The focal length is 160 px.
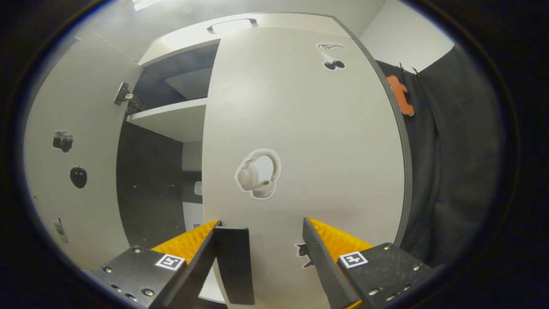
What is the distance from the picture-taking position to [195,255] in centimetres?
7.6

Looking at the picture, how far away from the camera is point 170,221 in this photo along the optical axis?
0.345m

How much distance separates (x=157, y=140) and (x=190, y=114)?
18.0 centimetres

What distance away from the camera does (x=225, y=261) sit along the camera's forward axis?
0.115 meters

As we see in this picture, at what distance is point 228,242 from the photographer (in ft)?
0.392

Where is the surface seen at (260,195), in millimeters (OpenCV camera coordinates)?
(-13, 47, 156)

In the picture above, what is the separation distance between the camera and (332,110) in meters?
0.177

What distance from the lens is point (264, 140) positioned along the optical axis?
16.7 cm

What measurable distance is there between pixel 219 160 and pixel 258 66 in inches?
6.01

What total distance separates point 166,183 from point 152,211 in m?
0.105

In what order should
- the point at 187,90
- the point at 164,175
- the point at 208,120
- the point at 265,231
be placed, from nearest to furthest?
the point at 265,231 → the point at 208,120 → the point at 164,175 → the point at 187,90

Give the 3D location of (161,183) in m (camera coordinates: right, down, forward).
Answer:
(-0.300, 0.090, 0.342)

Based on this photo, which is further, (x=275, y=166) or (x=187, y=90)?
(x=187, y=90)

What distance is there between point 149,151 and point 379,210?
46.8 cm

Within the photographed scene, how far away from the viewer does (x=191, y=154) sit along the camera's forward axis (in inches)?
18.36

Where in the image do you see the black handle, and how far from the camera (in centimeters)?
(237, 265), 11.6 centimeters

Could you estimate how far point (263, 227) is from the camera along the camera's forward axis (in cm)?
14.9
